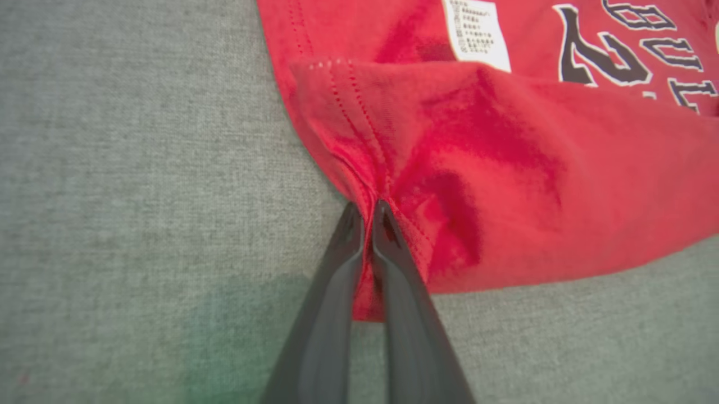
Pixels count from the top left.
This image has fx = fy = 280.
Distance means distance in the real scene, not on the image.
Prompt: How far would I have to move to get from pixel (x=645, y=32) to pixel (x=391, y=240) in a straight line?
Response: Around 23.9 cm.

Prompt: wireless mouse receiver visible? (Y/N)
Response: N

Prompt: Is there a red cloth in this image? (Y/N)
Response: Y

